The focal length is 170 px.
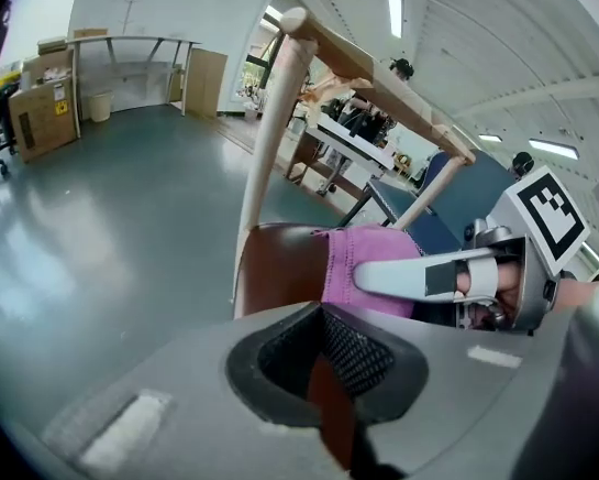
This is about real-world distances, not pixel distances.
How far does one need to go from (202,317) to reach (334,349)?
0.540 meters

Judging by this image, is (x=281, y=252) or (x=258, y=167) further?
(x=281, y=252)

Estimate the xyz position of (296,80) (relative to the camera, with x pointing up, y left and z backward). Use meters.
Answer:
(0.145, 0.007, -0.114)

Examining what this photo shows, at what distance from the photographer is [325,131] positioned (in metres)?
0.843

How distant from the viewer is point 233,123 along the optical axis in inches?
79.09

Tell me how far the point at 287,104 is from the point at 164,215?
2.460 ft

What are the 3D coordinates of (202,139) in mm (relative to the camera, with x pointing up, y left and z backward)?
(767, 781, -1086)

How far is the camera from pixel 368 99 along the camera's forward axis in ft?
0.575

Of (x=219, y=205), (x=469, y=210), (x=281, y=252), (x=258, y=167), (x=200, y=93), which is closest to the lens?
(x=258, y=167)

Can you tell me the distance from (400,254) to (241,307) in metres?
0.168

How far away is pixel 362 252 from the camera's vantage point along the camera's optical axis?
13.7cm

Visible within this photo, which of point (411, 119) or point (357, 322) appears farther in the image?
point (411, 119)

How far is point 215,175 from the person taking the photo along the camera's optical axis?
889 millimetres

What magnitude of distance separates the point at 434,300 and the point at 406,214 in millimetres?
303

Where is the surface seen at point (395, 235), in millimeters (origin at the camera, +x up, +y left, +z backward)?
(3, -91, -144)

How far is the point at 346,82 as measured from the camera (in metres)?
0.138

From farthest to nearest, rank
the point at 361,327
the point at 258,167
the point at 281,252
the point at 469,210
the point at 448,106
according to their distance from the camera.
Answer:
the point at 448,106 → the point at 469,210 → the point at 281,252 → the point at 258,167 → the point at 361,327

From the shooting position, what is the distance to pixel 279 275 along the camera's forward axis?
0.207 metres

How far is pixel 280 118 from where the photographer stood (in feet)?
0.463

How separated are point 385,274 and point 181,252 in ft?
2.225

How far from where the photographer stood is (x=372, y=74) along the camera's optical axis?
134 mm

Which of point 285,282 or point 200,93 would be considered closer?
point 285,282

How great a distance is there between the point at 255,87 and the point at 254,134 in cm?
135.7
